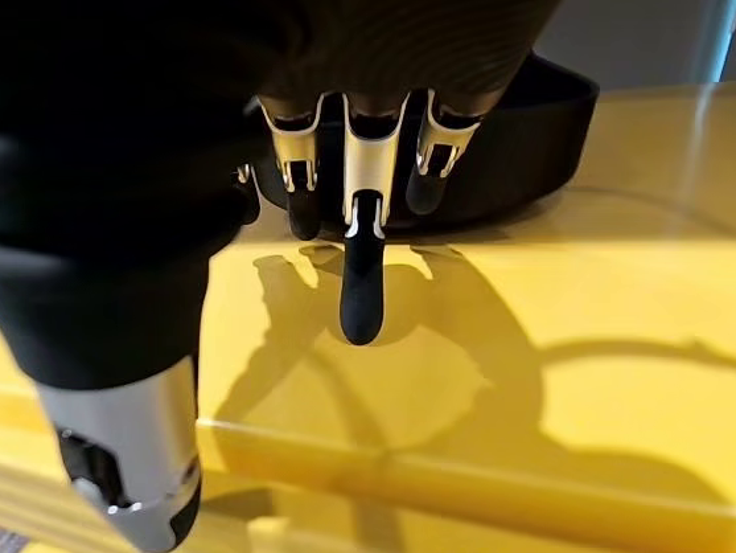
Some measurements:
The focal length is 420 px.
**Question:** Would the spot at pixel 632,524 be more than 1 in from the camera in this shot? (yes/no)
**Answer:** yes

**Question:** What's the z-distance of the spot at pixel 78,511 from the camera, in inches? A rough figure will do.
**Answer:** 4 in

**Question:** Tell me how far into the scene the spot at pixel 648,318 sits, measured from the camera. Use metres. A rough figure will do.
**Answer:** 0.12 m

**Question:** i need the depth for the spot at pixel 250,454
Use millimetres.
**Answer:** 95 mm

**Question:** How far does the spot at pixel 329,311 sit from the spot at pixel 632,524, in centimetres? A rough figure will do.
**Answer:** 9 cm

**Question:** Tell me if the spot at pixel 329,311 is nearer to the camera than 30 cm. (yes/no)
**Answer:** yes

